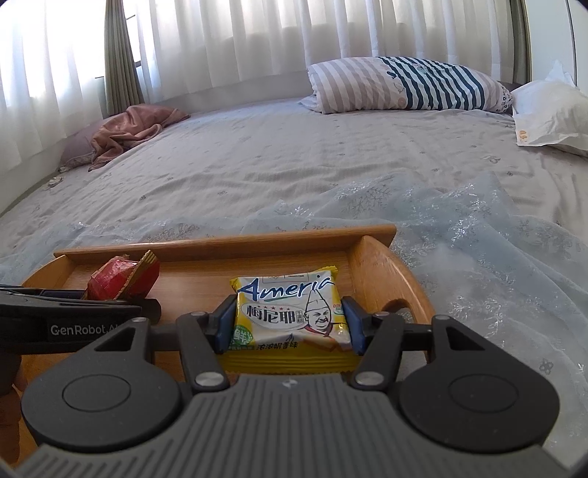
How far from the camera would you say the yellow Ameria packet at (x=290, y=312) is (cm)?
About 13.0 cm.
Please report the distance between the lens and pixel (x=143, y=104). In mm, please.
About 1241 mm.
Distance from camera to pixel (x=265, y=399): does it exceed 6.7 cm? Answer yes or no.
No.
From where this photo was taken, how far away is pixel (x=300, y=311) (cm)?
About 13.1 cm.
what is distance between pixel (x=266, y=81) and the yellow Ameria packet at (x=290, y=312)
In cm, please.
About 144.3 cm.
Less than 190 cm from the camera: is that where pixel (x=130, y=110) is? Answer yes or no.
Yes.
